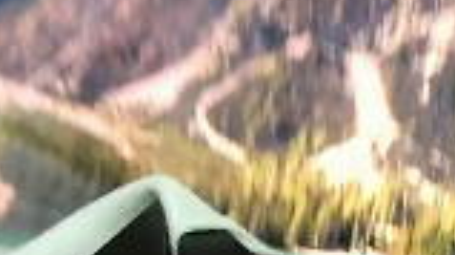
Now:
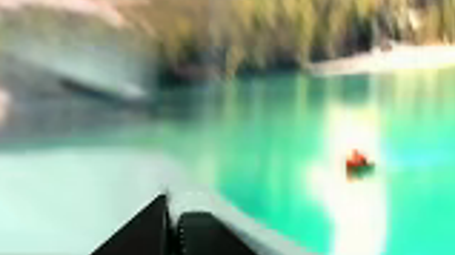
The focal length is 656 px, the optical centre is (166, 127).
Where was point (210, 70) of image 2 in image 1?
hidden
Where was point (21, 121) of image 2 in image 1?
[19, 222]
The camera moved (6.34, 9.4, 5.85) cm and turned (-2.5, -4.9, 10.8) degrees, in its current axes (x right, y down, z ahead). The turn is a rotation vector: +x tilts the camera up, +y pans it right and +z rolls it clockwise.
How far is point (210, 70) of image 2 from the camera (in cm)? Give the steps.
Same point in image 1: hidden, so can't triangulate
Depth by eye ≈ 51.8 cm
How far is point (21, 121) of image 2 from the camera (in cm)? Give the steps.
Same point in image 1: (19, 222)
Lens distortion: small
Corrected for the turn = (19, 222) rotated by (2.5, 4.9, -10.8) degrees = (95, 212)
Parallax in y = 212 - 121 = 91 px
Pixels from centre = 212 - 127 = 85 px
Depth = (focal length · move down - pixels from centre · move ahead) / parallax = (656 · 9.4 - 85 · 5.85) / 91 = (6166.4 - 497.25) / 91 = 5669.15 / 91 = 62.3 cm
